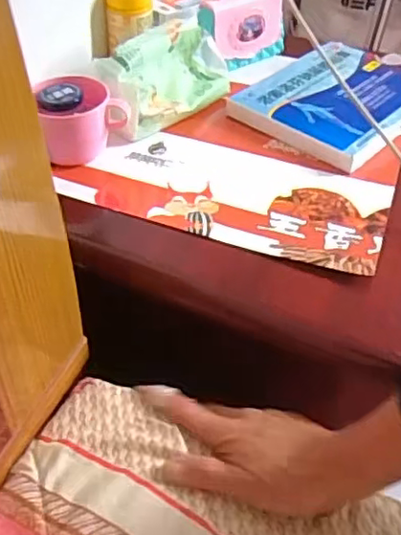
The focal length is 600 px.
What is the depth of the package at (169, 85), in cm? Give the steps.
Opposite edges: (119, 132), (229, 77)
True size ≈ 12.9 cm
Apparent size = √((229 − 119)² + (132 − 77)²) = 123 px
Depth = focal length × true size ÷ apparent size = 600 × 12.9 ÷ 123 = 62.9 cm
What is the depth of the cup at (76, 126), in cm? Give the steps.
Opposite edges: (37, 114), (130, 114)
True size ≈ 9.1 cm
Apparent size = 130 − 37 = 93 px
Depth = focal length × true size ÷ apparent size = 600 × 9.1 ÷ 93 = 58.7 cm
